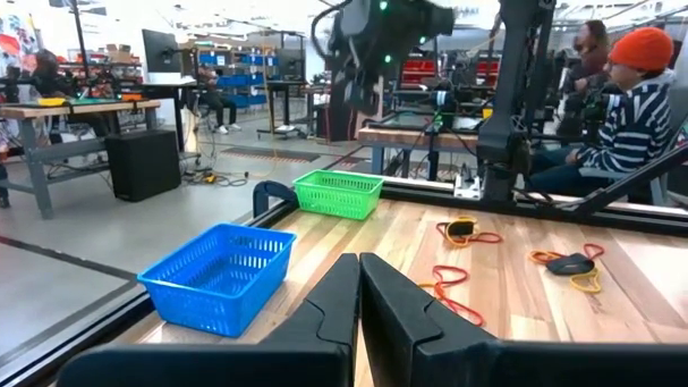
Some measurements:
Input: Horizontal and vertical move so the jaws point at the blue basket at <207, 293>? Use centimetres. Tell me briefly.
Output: Translate 11.9 centimetres to the left and 13.0 centimetres down.
